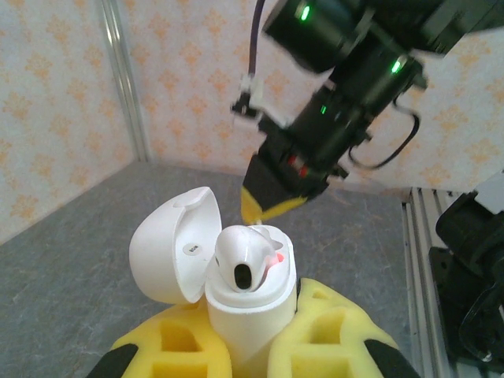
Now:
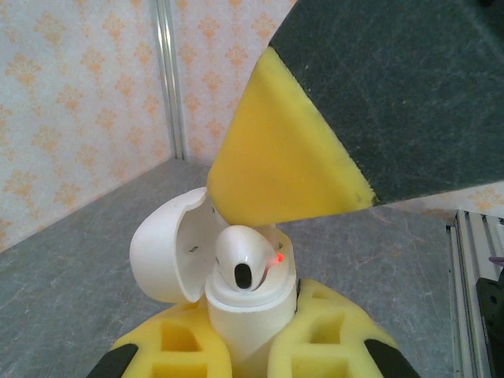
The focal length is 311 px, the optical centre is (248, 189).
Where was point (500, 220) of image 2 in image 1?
[448, 193]
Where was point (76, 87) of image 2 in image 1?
[23, 94]
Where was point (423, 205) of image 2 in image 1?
[380, 185]
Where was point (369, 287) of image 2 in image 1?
[333, 267]
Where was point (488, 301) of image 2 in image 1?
[439, 267]
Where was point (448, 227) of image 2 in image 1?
[404, 203]
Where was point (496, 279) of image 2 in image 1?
[446, 246]
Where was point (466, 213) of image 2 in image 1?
[419, 189]
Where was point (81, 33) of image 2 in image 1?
[22, 37]
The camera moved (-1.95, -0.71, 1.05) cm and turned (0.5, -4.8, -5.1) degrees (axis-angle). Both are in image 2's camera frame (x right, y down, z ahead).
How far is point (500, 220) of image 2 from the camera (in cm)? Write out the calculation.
Match in image 1: (448, 193)
Lens distortion: small
With the camera's turn undone = (448, 193) rotated by (-0.5, 4.8, 5.1) degrees = (486, 216)
Parallax in x = 486 - 500 = -14 px
Pixels from centre = 486 - 248 = 238 px
Depth = (focal length · move right - pixels from centre · move ahead) / parallax = (311 · (-1.95) - 238 · 1.05) / (-14) = (-606.45 - 249.9) / (-14) = -856.35 / (-14) = 61.2 cm
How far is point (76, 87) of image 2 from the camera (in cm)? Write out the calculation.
Match in image 1: (23, 94)
Lens distortion: small
With the camera's turn undone = (23, 94) rotated by (-0.5, 4.8, 5.1) degrees = (69, 84)
Parallax in x = 69 - 76 = -7 px, too small to triangulate
Depth by eye ≈ 62.7 cm
